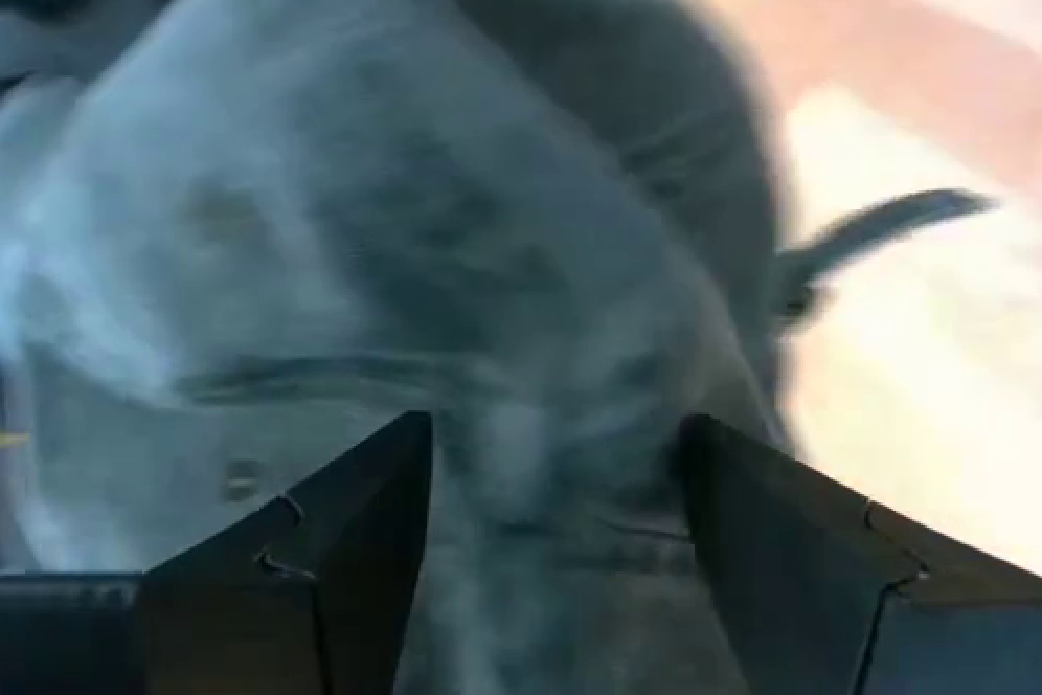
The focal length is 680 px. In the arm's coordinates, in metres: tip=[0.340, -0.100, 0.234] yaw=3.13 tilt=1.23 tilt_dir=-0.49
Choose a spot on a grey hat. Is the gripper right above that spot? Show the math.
Grey hat: at (432, 300)
Going straight down, the gripper lands at: (562, 442)
Offset right in the picture ≈ -0.005 m
Offset up in the picture ≈ 0.023 m
Picture right, in the arm's axes = (cos(yaw), sin(yaw)) = (cos(3.13), sin(3.13)) = (-1.000, 0.012)
Picture up, in the arm's axes = (-sin(yaw), cos(yaw)) = (-0.012, -1.000)
Move = offset right * picture right + offset up * picture up = -0.005 * (-1.000, 0.012) + 0.023 * (-0.012, -1.000) = (0.005, -0.023) m
Goal = tip + move = (0.340, -0.100) + (0.005, -0.023) = (0.345, -0.123) m
Distance to move = sqrt(0.005^2 + (-0.023)^2) = 0.024 m
Lined up (within 0.02 m)? 0.024 >= 0.02, so no
